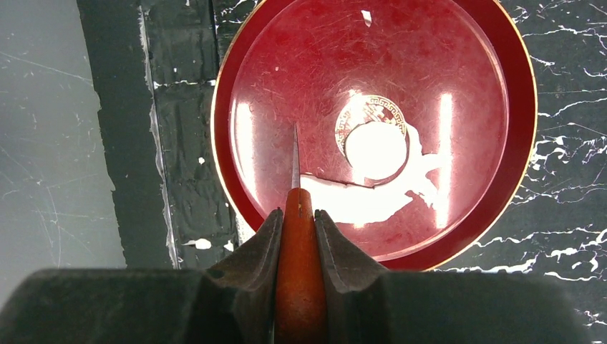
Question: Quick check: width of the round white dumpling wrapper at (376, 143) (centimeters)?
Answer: Roughly 6.2 centimeters.

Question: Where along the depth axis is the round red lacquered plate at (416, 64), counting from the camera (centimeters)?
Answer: Approximately 29.6 centimeters.

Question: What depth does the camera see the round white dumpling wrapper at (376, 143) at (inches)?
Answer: Approximately 12.0 inches.

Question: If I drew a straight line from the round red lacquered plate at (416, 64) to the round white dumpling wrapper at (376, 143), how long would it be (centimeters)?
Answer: About 8.4 centimeters, straight-line.

